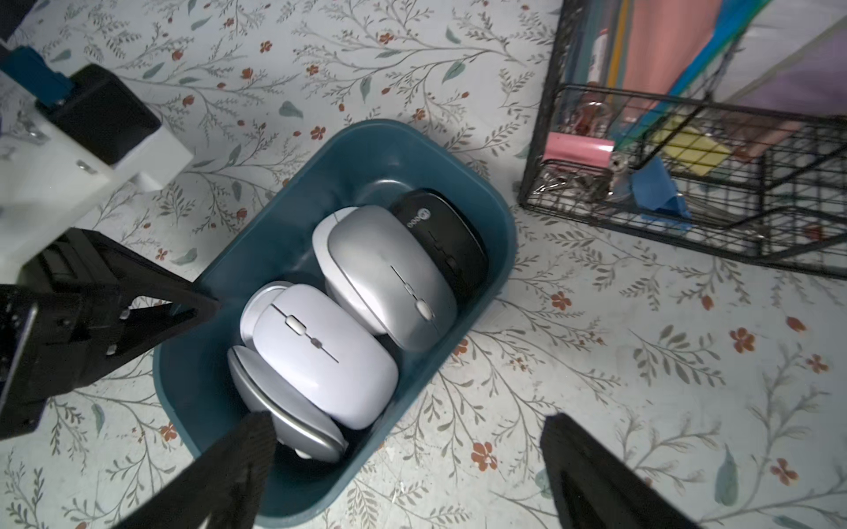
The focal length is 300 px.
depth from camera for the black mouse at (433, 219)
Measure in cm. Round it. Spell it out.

twenty-two centimetres

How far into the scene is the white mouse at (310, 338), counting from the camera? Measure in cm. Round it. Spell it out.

twenty centimetres

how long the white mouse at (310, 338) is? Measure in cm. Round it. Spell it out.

ten centimetres

